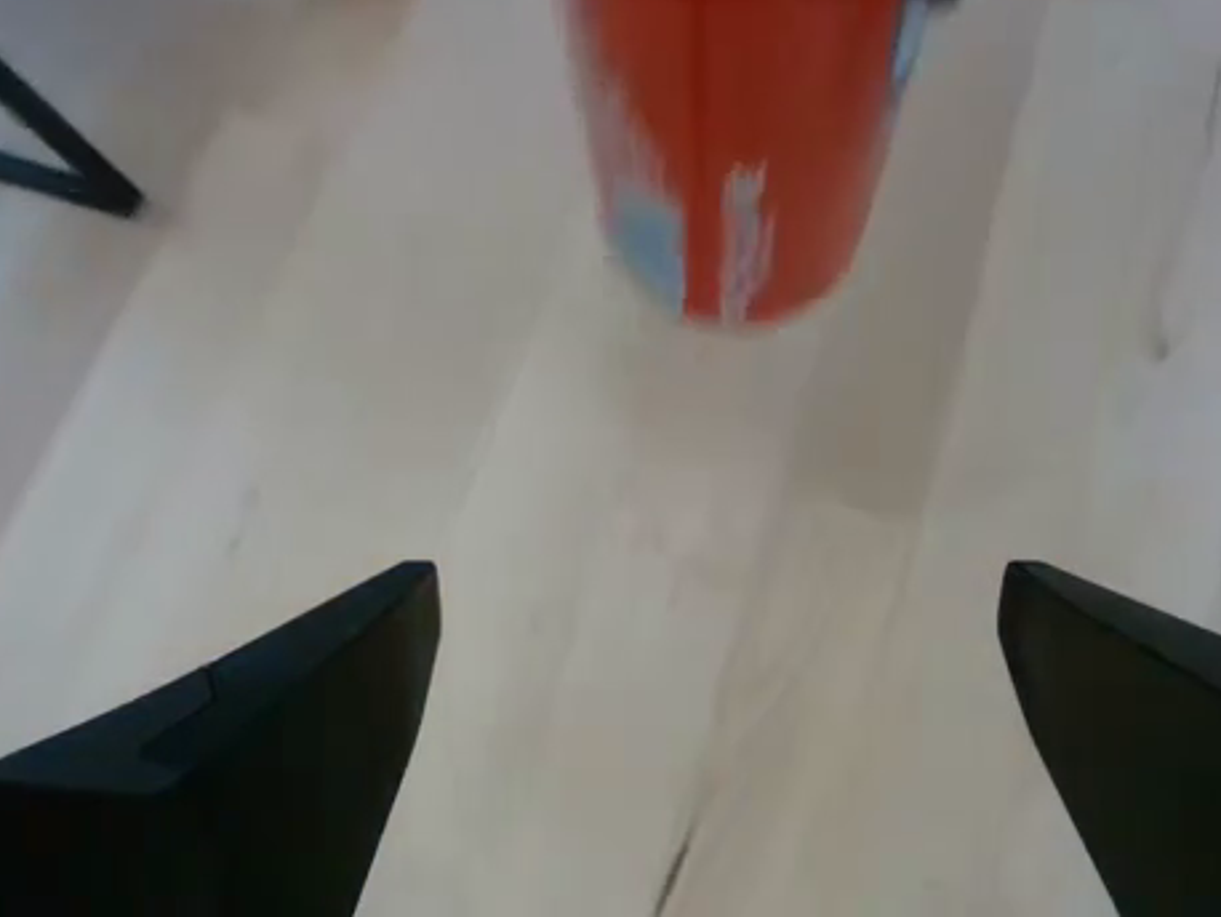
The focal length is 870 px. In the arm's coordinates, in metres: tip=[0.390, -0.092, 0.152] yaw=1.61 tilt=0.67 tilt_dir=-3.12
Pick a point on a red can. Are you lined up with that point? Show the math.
Red can: pixel (726, 211)
Where the gripper would land, going straight down: (659, 675)
Error right in the image ~ 0.008 m
Error up in the image ~ 0.079 m
Image right, in the arm's axes = (cos(yaw), sin(yaw)) = (cos(1.61), sin(1.61)) = (-0.039, 0.999)
Image up, in the arm's axes = (-sin(yaw), cos(yaw)) = (-0.999, -0.039)
Move = error right * image right + error up * image up = 0.008 * (-0.039, 0.999) + 0.079 * (-0.999, -0.039) = (-0.079, 0.005) m
Target = tip + move = (0.390, -0.092) + (-0.079, 0.005) = (0.311, -0.087) m
Distance to move = sqrt((-0.079)**2 + 0.005**2) = 0.079 m
Lined up (within 0.02 m)? 0.079 >= 0.02, so no
